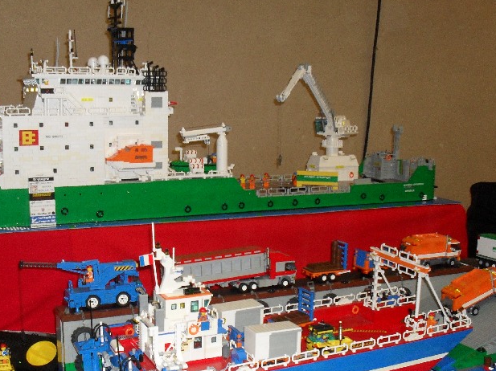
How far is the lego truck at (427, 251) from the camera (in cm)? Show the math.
Opposite edges: (400, 247), (461, 248)
Actual span ≈ 16.1 cm
Apparent span = √((461 − 400)² + (248 − 247)²) = 61 px
Focal length ≈ 650 px
Depth = focal length × actual span ÷ apparent span = 650 × 16.1 ÷ 61 = 171.6 cm
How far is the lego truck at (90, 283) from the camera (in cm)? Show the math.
Opposite edges: (19, 268), (138, 268)
Actual span ≈ 24.4 cm
Apparent span = 138 − 19 = 119 px
Depth = focal length × actual span ÷ apparent span = 650 × 24.4 ÷ 119 = 133.3 cm
